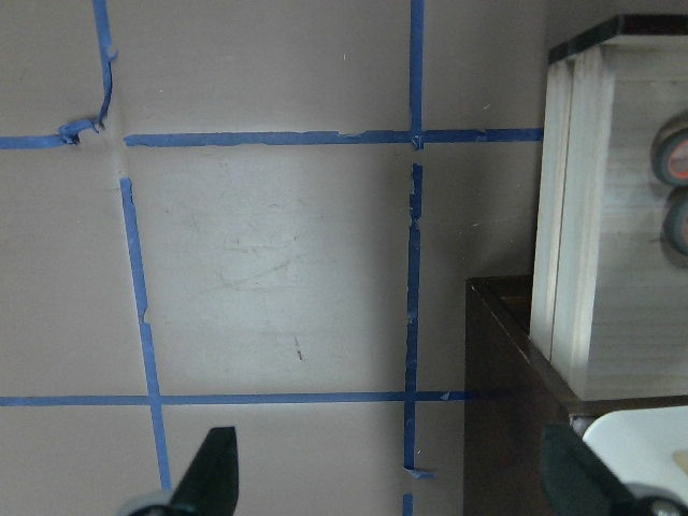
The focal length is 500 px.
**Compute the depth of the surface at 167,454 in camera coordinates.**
Measured from the camera, the surface at 167,454 is 19.8 in away.

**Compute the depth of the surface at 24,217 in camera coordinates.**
Measured from the camera, the surface at 24,217 is 17.1 in away.

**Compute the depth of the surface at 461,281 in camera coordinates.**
Measured from the camera, the surface at 461,281 is 17.8 in away.

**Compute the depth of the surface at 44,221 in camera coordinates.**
Measured from the camera, the surface at 44,221 is 17.2 in away.

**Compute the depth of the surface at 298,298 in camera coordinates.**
Measured from the camera, the surface at 298,298 is 18.0 in away.

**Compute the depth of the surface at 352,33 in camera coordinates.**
Measured from the camera, the surface at 352,33 is 15.4 in away.

